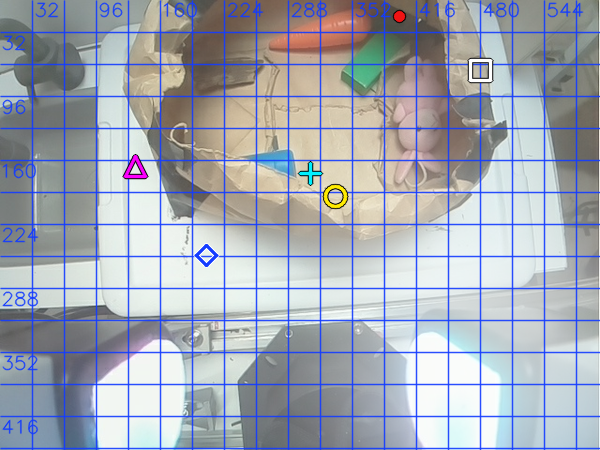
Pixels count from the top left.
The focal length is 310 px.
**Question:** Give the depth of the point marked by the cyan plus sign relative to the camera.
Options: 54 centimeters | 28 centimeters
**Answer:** 28 centimeters

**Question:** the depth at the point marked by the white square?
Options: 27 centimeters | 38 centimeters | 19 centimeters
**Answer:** 19 centimeters

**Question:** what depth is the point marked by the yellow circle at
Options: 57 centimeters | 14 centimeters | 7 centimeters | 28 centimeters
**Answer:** 28 centimeters

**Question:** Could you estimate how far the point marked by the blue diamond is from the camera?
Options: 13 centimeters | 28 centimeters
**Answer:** 28 centimeters

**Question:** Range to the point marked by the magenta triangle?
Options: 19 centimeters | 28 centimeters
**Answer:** 28 centimeters

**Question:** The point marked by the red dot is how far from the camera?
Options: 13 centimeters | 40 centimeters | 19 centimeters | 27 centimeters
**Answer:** 27 centimeters

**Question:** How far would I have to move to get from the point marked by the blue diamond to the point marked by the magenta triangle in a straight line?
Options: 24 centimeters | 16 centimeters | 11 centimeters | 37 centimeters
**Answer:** 11 centimeters

